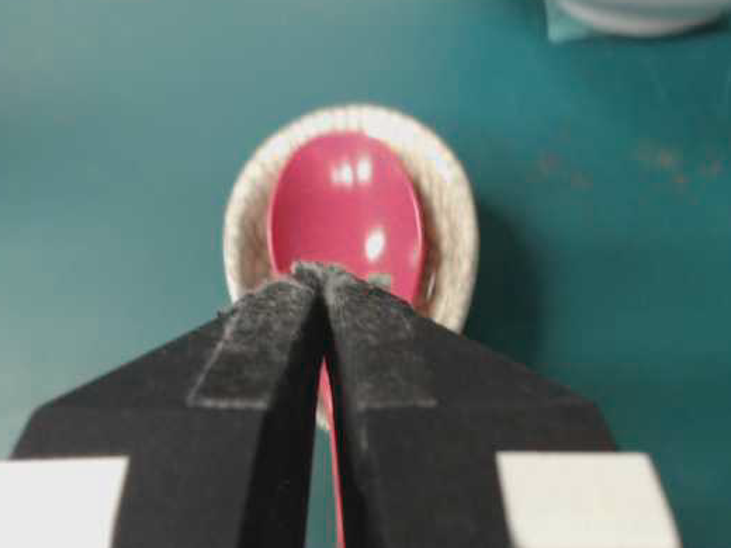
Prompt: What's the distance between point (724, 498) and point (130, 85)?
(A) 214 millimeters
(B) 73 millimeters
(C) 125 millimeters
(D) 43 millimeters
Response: A

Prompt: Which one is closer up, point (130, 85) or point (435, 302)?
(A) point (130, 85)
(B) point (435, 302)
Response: B

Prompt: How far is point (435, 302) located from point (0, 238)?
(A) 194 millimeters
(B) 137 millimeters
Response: B

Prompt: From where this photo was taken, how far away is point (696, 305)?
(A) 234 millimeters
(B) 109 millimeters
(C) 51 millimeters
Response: A

